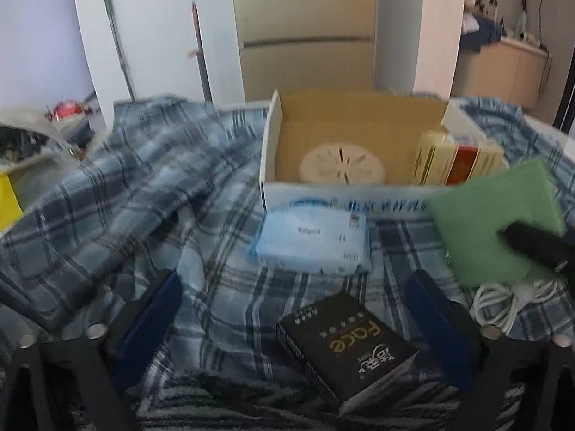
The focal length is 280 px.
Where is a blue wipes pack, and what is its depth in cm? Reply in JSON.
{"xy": [313, 240], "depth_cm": 18.5}
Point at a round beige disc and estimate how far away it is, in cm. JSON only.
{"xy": [343, 166], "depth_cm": 26.0}
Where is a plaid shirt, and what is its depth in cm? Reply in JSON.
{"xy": [109, 203], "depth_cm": 22.6}
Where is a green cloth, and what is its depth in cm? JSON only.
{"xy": [498, 217], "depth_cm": 14.7}
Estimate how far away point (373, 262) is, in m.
0.194
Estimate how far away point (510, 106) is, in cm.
38.8
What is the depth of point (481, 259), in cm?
15.6
